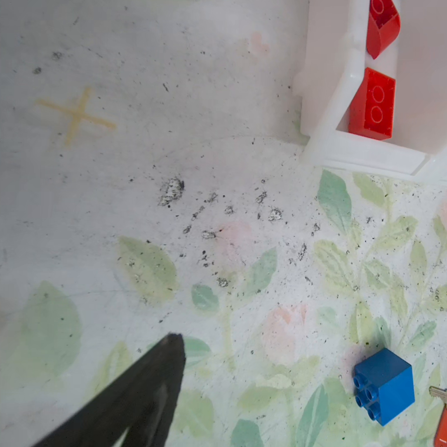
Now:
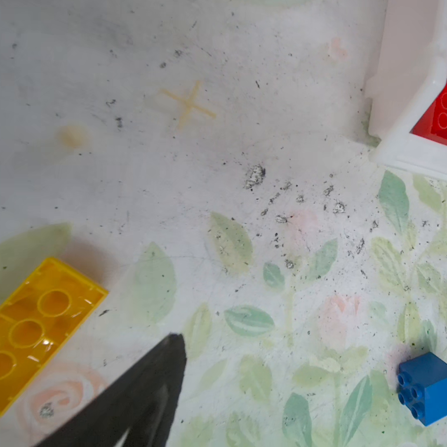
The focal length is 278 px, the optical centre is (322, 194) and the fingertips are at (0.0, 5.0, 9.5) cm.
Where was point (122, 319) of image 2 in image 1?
[10, 378]
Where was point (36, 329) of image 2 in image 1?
out of view
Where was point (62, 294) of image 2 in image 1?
out of view
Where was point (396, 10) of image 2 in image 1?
[317, 2]
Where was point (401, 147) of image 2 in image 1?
[331, 146]
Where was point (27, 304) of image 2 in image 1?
out of view
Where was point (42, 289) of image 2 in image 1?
out of view
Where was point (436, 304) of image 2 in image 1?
[387, 299]
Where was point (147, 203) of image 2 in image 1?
[31, 236]
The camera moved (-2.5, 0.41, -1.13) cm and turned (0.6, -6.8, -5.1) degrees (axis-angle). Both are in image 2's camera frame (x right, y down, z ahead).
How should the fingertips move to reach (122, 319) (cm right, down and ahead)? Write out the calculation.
Match in image 1: (10, 378)
Lens distortion: small
Without the rotation = (10, 378) rotated by (-0.6, 6.8, 5.1) degrees = (62, 337)
Shift in x = 62 - 122 = -60 px
Pixels from centre = 62 - 322 = -260 px
Depth = (focal length · move right - pixels from centre · move ahead) / shift = (278 · (-2.5) - (-260) · (-1.13)) / (-60) = (-695 - 293.8) / (-60) = -988.8 / (-60) = 16.5 cm
Right of the camera ≈ -11.9 cm
Down from the camera ≈ 7.0 cm
From the fingertips = (right, down, depth) - fingertips = (-11.9, 7.0, 16.5) - (0.0, 5.0, 9.5) = (-11.9, 2.0, 7.0) cm
Between the fingers? no
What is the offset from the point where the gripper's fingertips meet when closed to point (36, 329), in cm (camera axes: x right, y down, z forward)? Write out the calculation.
Match in image 1: out of view, so can't triangulate
Estimated depth ≈ 13.4 cm
Right of the camera ≈ -13.8 cm
Down from the camera ≈ 6.2 cm
From the fingertips = (right, down, depth) - fingertips = (-13.8, 6.2, 13.4) - (0.0, 5.0, 9.5) = (-13.8, 1.2, 3.9) cm
Between the fingers? no
